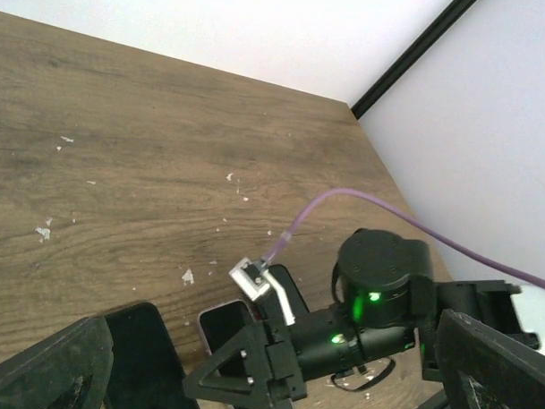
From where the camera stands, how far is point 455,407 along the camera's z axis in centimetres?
8.5

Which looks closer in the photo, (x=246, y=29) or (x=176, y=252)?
(x=176, y=252)

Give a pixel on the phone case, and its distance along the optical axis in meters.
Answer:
(200, 325), 0.396 meters

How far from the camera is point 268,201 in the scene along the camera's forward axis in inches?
23.08

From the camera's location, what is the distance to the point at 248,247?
0.510m

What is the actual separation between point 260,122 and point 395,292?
0.527 metres

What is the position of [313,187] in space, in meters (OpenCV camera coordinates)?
(0.080, -0.033, 0.683)

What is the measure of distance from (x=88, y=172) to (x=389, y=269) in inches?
14.80

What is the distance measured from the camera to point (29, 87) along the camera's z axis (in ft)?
1.508

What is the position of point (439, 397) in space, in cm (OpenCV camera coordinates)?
(26.6, 30.7, 54.9)

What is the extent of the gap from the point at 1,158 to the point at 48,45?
0.232 metres

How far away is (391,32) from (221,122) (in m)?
0.495

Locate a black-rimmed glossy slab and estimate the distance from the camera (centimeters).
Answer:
(143, 366), 33.9 centimeters

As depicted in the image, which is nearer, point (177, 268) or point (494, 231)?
point (177, 268)

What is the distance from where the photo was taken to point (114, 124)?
0.502 meters

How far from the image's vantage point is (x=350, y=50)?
2.740ft

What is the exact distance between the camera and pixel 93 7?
0.550m

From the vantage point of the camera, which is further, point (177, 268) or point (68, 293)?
point (177, 268)

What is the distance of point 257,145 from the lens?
2.165 feet
